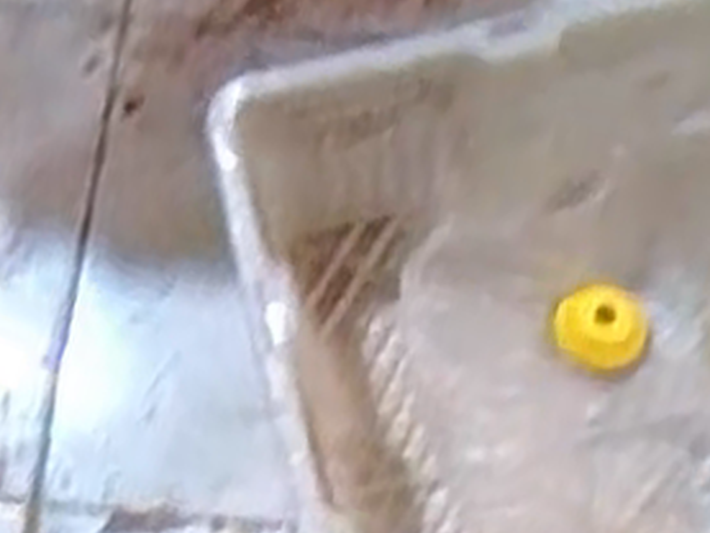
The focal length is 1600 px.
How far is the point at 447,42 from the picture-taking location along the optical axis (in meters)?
0.790

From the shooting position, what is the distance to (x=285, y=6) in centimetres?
99.6

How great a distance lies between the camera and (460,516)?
0.862 metres

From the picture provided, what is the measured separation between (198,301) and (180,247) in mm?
36

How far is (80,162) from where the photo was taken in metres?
0.958

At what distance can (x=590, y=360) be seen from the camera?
89.0cm

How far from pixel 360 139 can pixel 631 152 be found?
155 millimetres

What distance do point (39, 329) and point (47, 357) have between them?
1.7 centimetres

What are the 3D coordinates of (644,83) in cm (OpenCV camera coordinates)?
(16.1, -10.2, 88.0)

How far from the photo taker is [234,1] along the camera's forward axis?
3.286 feet

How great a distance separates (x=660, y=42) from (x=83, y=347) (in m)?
0.365

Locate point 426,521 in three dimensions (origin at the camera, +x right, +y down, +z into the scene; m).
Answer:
(0.039, 0.138, 0.865)

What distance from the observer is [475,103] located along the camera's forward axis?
81.7 cm

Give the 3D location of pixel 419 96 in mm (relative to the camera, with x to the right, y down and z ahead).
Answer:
(33, -88, 827)

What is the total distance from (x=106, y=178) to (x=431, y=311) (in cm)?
21.1

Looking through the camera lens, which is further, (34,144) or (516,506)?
(34,144)

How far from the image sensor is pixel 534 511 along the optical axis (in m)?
0.855

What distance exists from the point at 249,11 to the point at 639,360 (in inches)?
12.94

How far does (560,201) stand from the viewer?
0.905m
